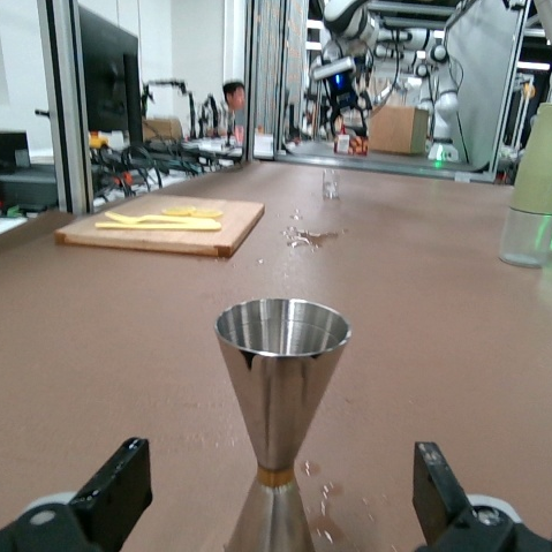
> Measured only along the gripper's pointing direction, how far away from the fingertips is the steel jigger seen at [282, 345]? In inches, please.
approx. 1.3 in
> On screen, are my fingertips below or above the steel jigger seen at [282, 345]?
below
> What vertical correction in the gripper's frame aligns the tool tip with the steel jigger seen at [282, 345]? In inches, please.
1.2 in up
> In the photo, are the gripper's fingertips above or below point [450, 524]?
above
